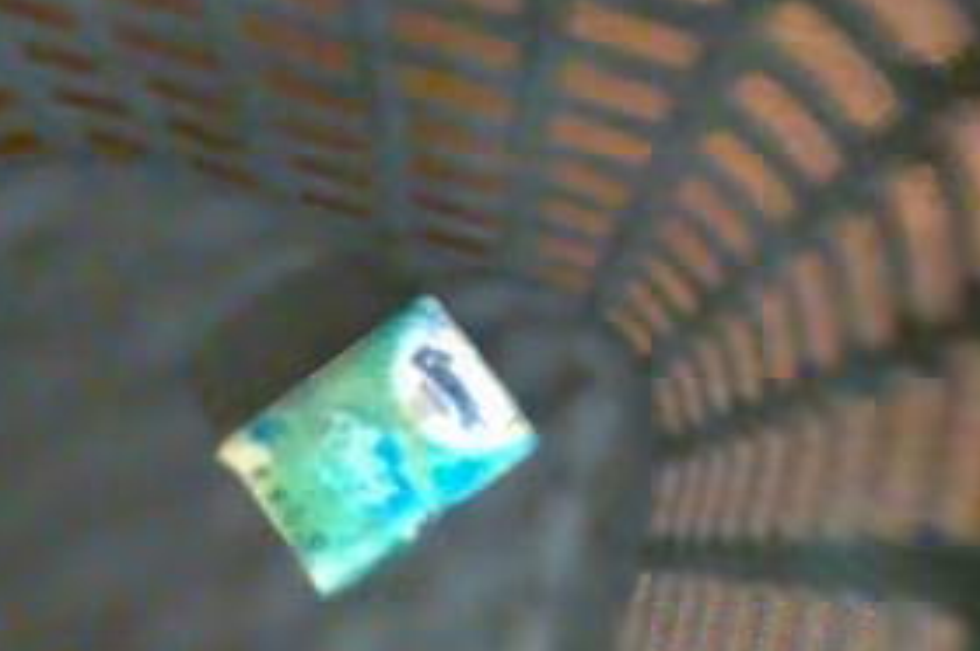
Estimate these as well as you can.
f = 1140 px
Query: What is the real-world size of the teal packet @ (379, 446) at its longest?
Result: 7.1 centimetres
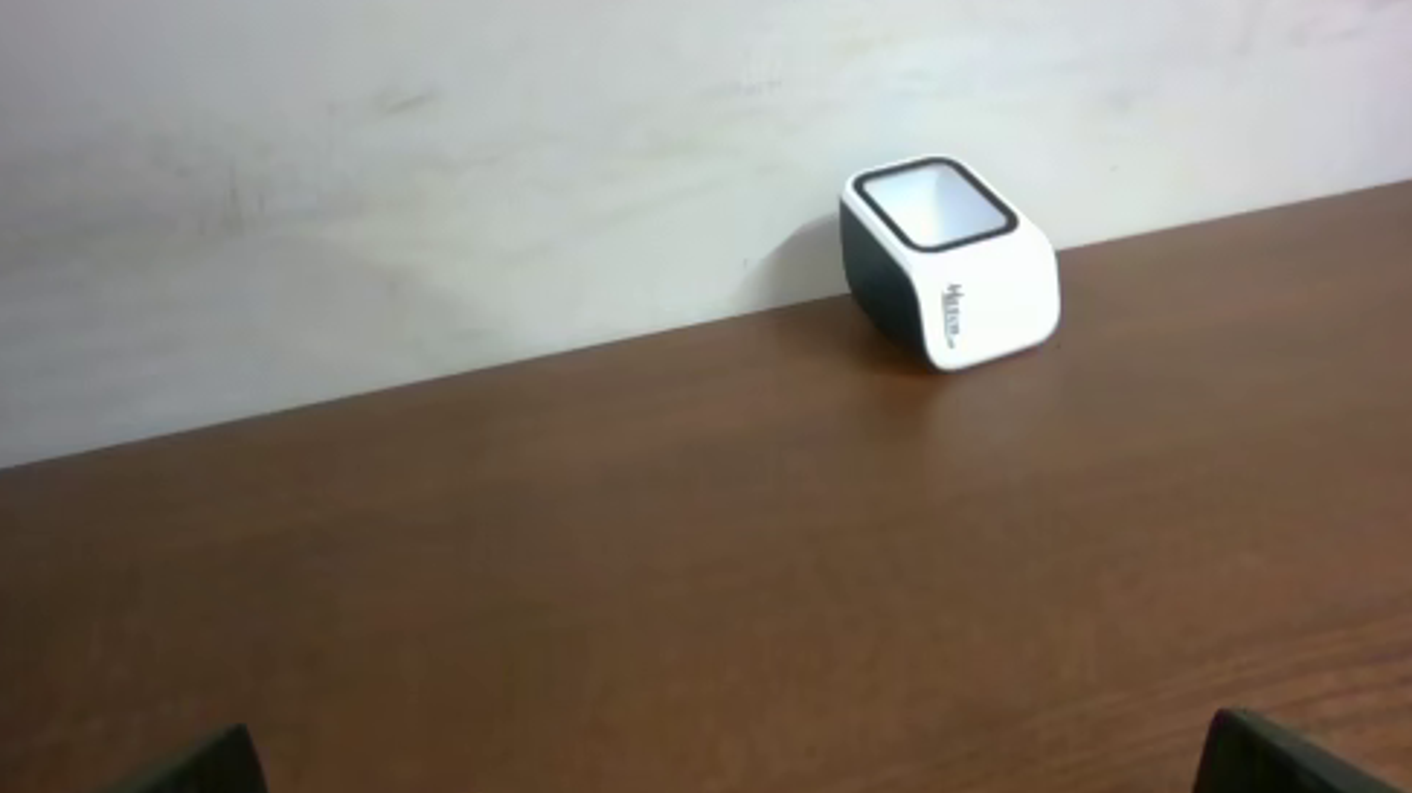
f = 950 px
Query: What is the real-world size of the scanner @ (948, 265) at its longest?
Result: 14.6 centimetres
